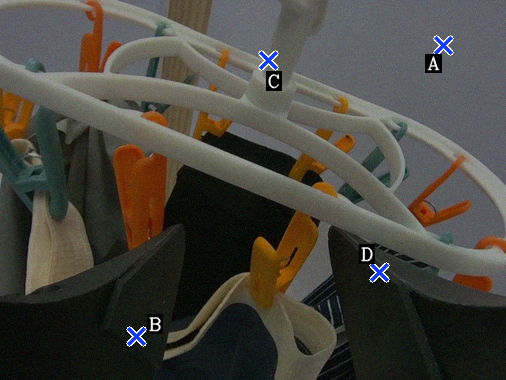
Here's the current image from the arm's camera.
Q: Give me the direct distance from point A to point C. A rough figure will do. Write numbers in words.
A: Thirty-one centimetres.
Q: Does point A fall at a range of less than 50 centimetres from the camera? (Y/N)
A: Y.
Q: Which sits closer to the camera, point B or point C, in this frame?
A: Point B.
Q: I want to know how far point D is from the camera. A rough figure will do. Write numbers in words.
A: Nine centimetres.
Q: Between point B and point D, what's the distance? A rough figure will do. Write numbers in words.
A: Seven centimetres.
